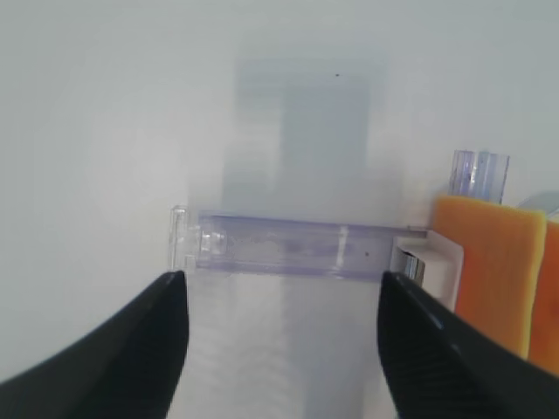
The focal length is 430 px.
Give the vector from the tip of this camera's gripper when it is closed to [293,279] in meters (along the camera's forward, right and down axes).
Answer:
(0.143, 0.007, 0.028)

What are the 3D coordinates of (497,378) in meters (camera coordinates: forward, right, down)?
(0.068, 0.034, 0.030)

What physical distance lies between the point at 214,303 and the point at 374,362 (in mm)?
110

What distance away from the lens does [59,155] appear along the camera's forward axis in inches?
9.55

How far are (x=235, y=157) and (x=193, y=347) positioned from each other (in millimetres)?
119

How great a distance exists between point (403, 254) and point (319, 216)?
0.054 m

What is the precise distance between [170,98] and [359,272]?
0.155 m

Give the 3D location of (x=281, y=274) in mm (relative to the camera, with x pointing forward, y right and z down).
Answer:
(263, 1, 52)

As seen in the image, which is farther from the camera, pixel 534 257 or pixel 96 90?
pixel 96 90

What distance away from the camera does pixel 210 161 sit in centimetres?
25.1

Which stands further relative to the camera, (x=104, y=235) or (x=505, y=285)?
(x=104, y=235)

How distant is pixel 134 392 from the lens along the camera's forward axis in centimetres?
8.1

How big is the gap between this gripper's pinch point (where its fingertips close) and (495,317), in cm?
11.8

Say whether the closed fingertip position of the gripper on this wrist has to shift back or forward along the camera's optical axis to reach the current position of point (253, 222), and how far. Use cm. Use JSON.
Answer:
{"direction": "forward", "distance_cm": 13.6}

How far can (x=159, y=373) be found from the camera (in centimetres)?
9.6

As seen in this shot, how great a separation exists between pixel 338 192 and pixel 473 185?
0.280ft

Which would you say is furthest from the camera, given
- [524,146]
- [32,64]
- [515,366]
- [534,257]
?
[524,146]

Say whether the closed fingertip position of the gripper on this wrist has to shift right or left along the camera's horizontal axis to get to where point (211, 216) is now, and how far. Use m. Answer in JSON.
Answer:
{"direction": "left", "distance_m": 0.042}

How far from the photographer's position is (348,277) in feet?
0.879

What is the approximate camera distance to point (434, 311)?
0.305ft

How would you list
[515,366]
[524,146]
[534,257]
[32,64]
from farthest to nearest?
[524,146], [32,64], [534,257], [515,366]

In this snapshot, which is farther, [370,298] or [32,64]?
[370,298]

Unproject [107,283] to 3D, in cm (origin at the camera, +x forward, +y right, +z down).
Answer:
(25.3, -10.2, 5.5)

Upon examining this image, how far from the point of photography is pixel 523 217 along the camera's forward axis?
0.578ft

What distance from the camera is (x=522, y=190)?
0.272 m

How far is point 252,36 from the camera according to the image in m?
0.245

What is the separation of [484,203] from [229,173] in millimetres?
137
